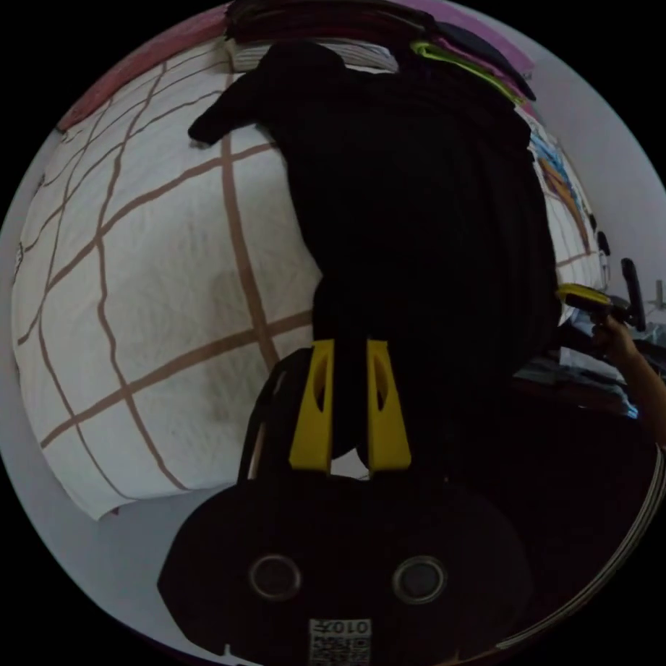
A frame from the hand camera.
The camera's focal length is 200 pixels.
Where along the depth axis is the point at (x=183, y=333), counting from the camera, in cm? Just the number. 15.6
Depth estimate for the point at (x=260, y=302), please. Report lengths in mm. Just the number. 171
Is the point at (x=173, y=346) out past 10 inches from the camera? Nope
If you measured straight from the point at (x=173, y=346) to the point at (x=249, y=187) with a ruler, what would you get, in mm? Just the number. 168
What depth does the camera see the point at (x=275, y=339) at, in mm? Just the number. 174
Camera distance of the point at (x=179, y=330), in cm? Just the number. 15.6
